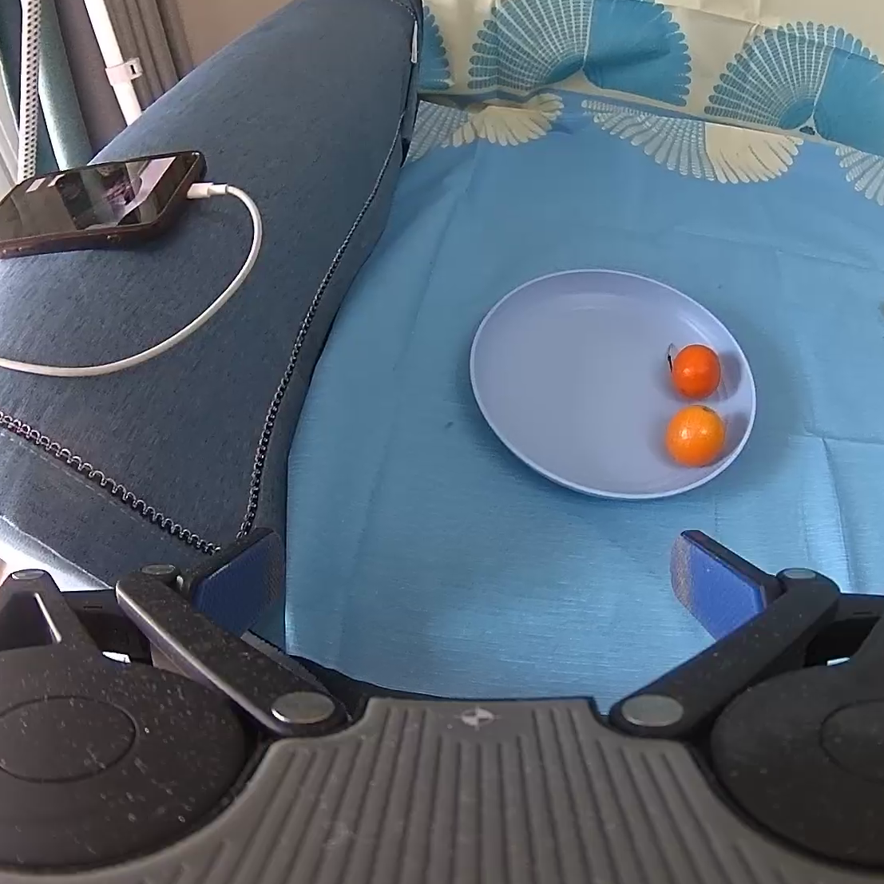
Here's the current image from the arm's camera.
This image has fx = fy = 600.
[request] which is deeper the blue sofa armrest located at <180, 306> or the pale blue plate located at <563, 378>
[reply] the pale blue plate
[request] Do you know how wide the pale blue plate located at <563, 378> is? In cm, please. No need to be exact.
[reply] 20 centimeters
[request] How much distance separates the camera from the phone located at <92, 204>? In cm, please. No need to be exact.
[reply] 28 centimeters
